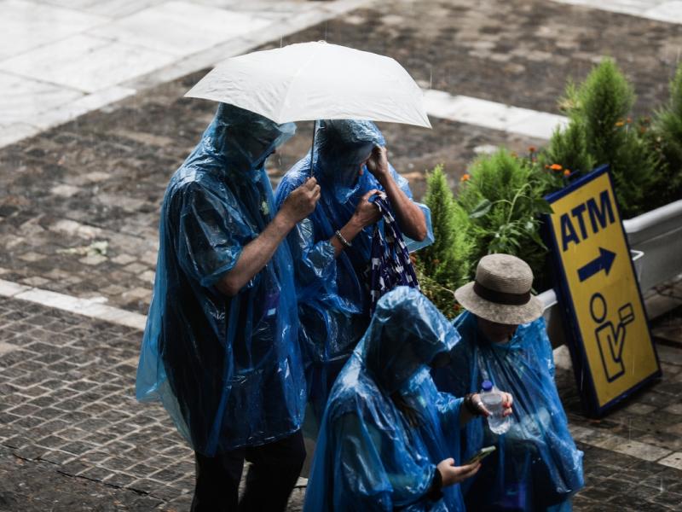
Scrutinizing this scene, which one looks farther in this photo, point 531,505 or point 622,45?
point 622,45

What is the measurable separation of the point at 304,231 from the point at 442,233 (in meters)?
3.29

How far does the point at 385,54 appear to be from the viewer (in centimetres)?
2656

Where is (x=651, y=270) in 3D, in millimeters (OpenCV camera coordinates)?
(1985, 95, 15937)

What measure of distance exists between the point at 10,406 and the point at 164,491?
1.71m

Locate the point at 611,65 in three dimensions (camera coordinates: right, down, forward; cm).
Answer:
(187, -132, 1725)

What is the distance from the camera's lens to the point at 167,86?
24406 millimetres

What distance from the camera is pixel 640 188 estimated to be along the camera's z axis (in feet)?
55.0

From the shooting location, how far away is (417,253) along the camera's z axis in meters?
13.6

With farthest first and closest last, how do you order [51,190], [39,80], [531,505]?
1. [39,80]
2. [51,190]
3. [531,505]

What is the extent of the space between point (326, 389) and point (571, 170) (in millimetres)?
6138

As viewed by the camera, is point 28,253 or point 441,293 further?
point 28,253

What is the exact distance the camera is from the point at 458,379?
10.1 meters

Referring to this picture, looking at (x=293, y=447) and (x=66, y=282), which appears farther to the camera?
(x=66, y=282)

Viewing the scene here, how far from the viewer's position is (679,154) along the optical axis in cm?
1744

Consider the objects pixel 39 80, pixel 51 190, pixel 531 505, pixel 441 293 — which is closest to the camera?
pixel 531 505

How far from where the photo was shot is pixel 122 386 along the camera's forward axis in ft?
46.2

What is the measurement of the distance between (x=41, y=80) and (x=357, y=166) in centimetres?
1399

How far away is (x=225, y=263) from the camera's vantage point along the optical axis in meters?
9.31

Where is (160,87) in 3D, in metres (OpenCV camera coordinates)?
(-1.76, -1.64, 24.36)

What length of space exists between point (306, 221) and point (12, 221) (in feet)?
27.4

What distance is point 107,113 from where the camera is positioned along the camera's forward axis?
2287 cm

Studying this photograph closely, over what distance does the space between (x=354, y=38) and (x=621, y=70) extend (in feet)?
10.6
